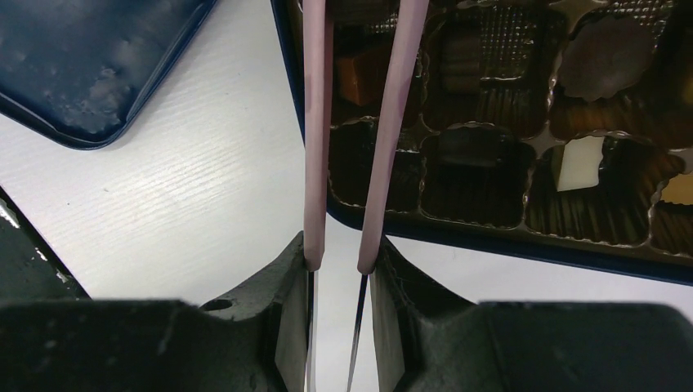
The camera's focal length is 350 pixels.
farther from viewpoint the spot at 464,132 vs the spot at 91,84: spot at 91,84
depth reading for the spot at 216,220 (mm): 245
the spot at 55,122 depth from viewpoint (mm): 208
